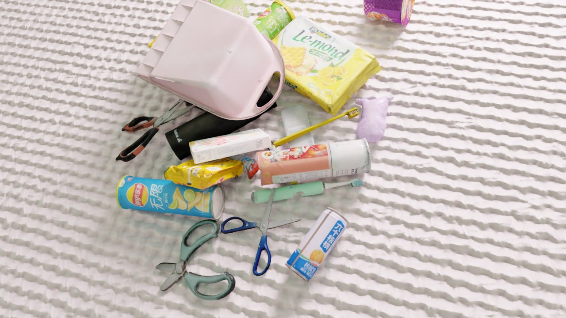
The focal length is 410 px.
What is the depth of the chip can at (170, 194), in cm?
82.9
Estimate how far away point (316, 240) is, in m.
0.725
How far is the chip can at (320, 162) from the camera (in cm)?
79.7
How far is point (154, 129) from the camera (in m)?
0.896
